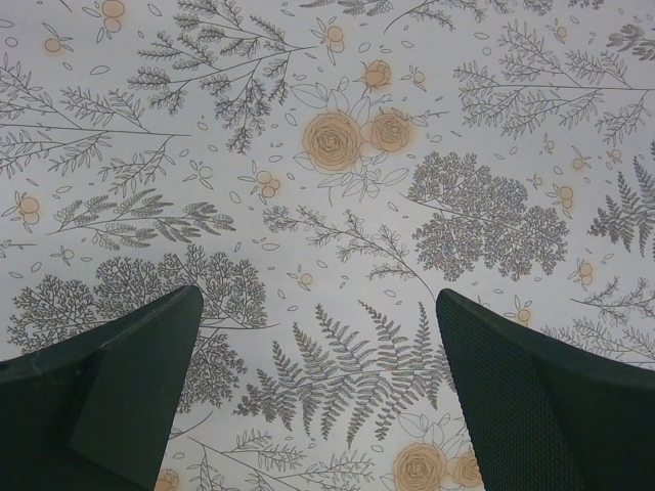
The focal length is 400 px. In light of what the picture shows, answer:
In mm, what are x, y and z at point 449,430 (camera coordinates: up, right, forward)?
(-130, 94, 286)

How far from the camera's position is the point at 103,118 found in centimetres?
24.5

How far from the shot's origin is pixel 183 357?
0.435ft

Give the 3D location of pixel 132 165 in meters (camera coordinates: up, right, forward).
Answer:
(0.052, -0.116, 0.248)

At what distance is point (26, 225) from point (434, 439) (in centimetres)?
30.3

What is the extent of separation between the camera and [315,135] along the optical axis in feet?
0.869

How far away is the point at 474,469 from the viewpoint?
0.951ft

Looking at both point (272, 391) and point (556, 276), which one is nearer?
point (272, 391)

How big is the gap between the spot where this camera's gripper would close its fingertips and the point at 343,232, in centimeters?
12.5

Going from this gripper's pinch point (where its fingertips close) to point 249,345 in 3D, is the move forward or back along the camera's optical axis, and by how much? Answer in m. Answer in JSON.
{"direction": "forward", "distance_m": 0.113}

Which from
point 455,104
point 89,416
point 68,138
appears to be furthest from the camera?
point 455,104

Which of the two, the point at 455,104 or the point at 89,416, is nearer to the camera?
the point at 89,416

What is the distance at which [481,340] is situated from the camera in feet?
0.349

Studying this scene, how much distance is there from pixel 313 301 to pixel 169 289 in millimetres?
93

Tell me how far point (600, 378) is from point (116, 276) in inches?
9.90

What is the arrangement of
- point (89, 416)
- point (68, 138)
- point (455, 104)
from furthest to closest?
point (455, 104)
point (68, 138)
point (89, 416)

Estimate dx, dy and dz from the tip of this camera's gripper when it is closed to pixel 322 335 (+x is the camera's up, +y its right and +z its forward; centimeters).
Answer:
(-4.0, 0.4, 12.0)

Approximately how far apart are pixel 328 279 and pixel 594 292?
0.206m

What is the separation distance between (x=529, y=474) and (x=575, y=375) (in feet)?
0.090

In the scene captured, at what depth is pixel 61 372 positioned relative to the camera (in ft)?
0.236

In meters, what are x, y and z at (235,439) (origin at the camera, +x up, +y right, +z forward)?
(-0.125, -0.055, 0.263)

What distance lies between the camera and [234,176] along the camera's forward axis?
0.258m

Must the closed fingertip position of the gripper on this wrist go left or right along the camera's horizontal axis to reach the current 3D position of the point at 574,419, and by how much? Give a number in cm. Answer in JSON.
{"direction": "right", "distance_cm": 4.5}

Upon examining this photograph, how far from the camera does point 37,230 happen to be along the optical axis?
24.1cm

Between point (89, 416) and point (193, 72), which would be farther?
point (193, 72)

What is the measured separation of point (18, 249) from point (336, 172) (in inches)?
7.92

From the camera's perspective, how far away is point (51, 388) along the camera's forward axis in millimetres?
69
